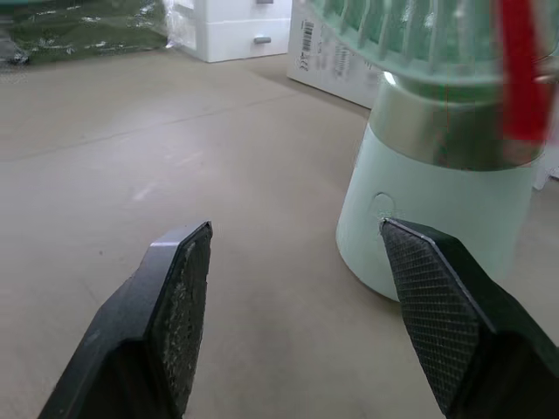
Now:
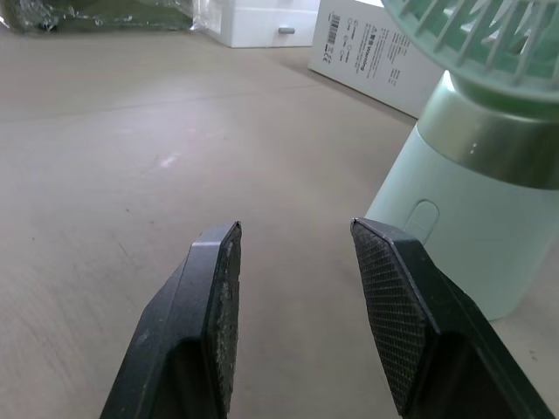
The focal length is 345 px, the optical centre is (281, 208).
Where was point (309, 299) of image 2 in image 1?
[287, 333]
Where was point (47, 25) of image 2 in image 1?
[18, 60]
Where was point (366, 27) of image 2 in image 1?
hidden
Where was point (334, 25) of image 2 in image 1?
[308, 32]
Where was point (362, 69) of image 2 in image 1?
[339, 74]
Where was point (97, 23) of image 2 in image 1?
[69, 52]
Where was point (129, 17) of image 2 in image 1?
[102, 43]
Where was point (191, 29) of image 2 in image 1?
[167, 47]
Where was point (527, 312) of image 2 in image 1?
hidden
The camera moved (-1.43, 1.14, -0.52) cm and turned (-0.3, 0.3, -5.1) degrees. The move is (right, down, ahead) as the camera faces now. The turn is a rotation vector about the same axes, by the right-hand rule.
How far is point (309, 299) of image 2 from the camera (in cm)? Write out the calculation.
Match in image 1: (287, 333)
Lens distortion: small
With the camera's turn undone = (287, 333) rotated by (0.3, -0.3, 5.1) degrees = (274, 331)
Parallax in x = 274 − 309 = -35 px
Pixels from centre = 274 − 281 = -7 px
Depth = (focal length × move right − pixels from centre × move ahead) / parallax = (345 × (-1.43) − (-7) × (-0.52)) / (-35) = (-493.35 − 3.64) / (-35) = -496.99 / (-35) = 14.2 cm
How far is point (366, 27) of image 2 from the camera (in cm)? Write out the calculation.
Match in image 1: hidden, so can't triangulate
Depth by eye ≈ 35.2 cm
